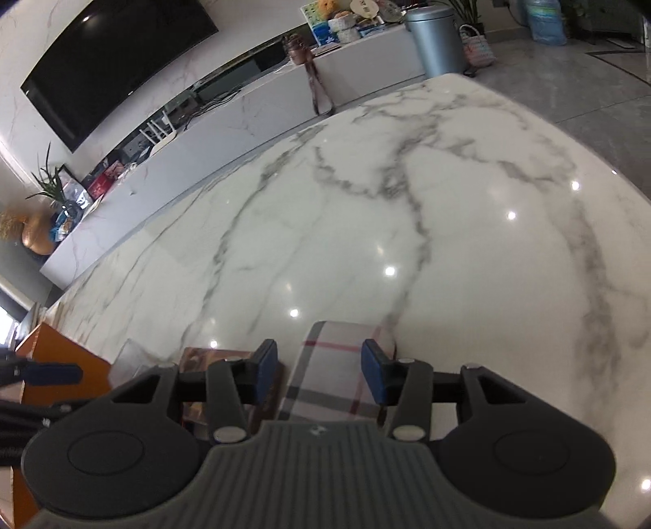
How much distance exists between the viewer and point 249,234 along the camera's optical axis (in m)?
0.332

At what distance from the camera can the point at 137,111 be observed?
144.5 cm

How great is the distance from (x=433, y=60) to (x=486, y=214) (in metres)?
1.489

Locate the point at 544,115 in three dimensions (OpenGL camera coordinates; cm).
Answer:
(92.6, 66.1, -87.6)

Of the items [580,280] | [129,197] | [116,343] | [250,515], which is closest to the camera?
[250,515]

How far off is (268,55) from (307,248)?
175.7cm

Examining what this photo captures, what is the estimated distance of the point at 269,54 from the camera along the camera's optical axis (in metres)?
1.446

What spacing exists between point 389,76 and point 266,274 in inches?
63.61

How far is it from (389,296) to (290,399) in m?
0.098

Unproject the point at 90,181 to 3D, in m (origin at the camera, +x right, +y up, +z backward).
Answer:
(-1.670, 0.681, -1.682)

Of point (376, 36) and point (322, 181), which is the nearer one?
point (322, 181)

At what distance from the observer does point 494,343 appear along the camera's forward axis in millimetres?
161

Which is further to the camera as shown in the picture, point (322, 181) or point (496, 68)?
point (496, 68)

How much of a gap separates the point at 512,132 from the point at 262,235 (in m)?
0.300

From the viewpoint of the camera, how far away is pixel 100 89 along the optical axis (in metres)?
1.185

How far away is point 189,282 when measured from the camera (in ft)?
1.084

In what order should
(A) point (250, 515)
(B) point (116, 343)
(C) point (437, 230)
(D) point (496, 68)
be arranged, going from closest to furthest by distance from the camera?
1. (A) point (250, 515)
2. (C) point (437, 230)
3. (B) point (116, 343)
4. (D) point (496, 68)

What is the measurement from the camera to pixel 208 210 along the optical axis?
0.416 m

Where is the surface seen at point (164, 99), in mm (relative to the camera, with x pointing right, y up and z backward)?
(-942, 1067, -1450)

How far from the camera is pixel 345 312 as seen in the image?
221 millimetres

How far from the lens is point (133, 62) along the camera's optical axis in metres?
1.147

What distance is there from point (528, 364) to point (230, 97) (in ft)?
5.885
